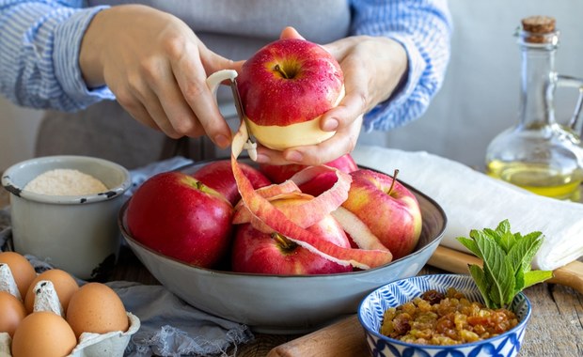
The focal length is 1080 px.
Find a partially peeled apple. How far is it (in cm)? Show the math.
Location: (290, 92)
Opposite edges: (270, 147), (307, 41)
Span in pixels = √((307 − 270)² + (147 − 41)²) = 112 px
Real span ≈ 8.2 cm
Depth = focal length × real span ÷ span in pixels = 1080 × 8.2 ÷ 112 = 79.1 cm
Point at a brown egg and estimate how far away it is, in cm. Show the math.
Location: (96, 310)
Opposite edges: (69, 305), (127, 316)
Span in pixels = √((127 − 69)² + (316 − 305)²) = 59 px
Real span ≈ 4.0 cm
Depth = focal length × real span ÷ span in pixels = 1080 × 4.0 ÷ 59 = 73.2 cm
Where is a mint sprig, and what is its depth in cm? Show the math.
Location: (504, 262)
Opposite edges: (498, 224), (509, 305)
Span in pixels = √((509 − 498)² + (305 − 224)²) = 82 px
Real span ≈ 5.8 cm
Depth = focal length × real span ÷ span in pixels = 1080 × 5.8 ÷ 82 = 76.4 cm
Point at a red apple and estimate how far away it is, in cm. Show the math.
Location: (286, 251)
Opposite edges: (232, 253), (350, 245)
Span in pixels = √((350 − 232)² + (253 − 245)²) = 118 px
Real span ≈ 8.5 cm
Depth = focal length × real span ÷ span in pixels = 1080 × 8.5 ÷ 118 = 77.8 cm
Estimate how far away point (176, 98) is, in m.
0.851
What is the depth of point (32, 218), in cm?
87.5
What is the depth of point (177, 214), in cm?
80.2
